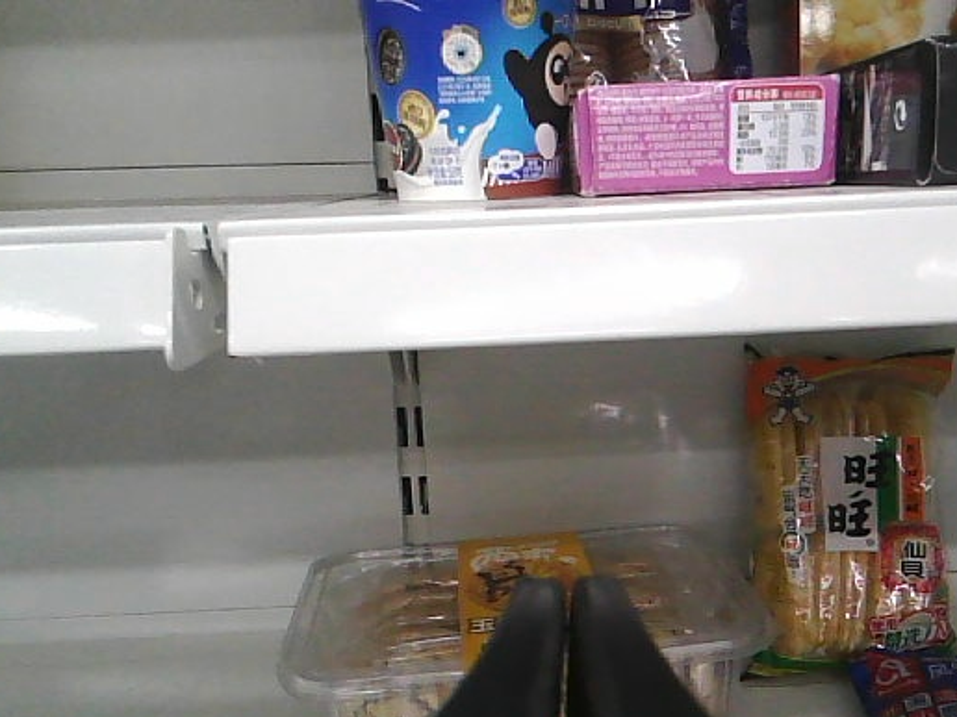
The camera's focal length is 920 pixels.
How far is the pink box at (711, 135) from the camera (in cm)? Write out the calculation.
Actual size: about 8.8 cm
Edges: (573, 141), (836, 130)
Apparent size = sqrt((836 - 573)^2 + (141 - 130)^2) = 263 px
Depth = focal length * actual size / apparent size = 920 * 8.8 / 263 = 30.8 cm
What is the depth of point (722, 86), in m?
0.304
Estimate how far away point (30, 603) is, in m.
0.643
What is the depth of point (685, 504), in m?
0.641
